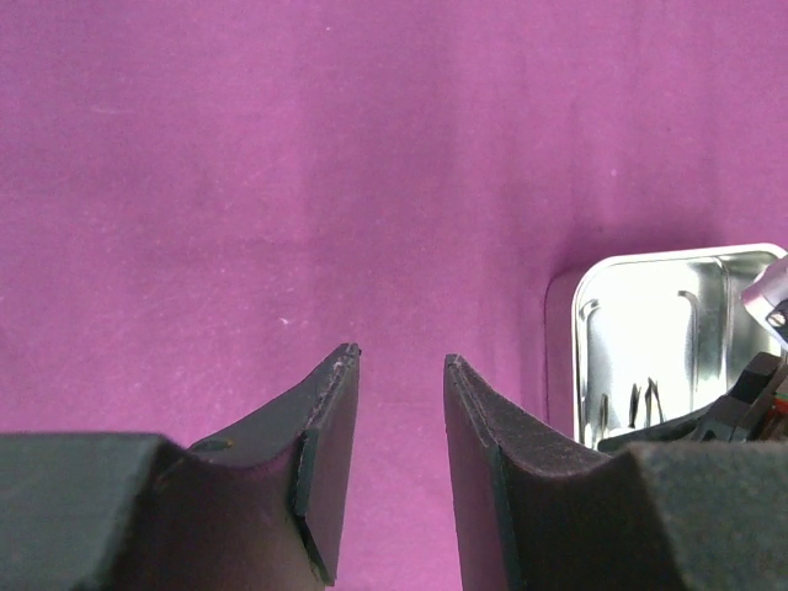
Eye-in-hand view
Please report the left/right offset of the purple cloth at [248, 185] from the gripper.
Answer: 8.6 cm left
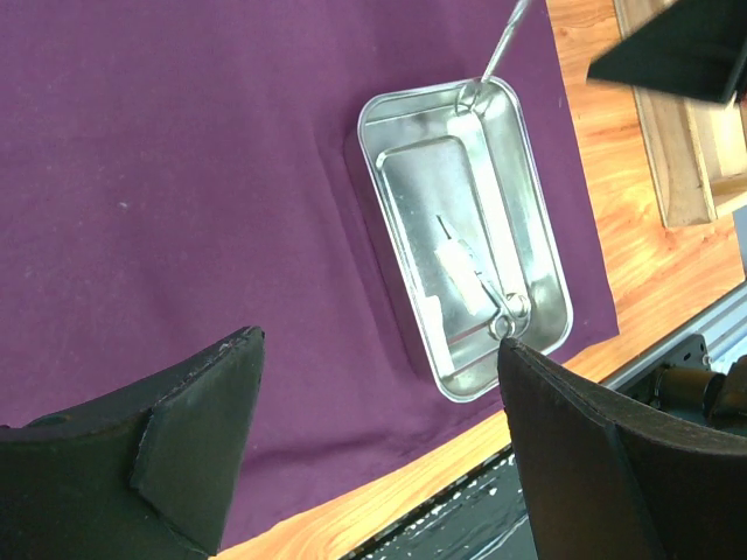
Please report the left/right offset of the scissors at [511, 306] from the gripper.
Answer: 12.1 cm right
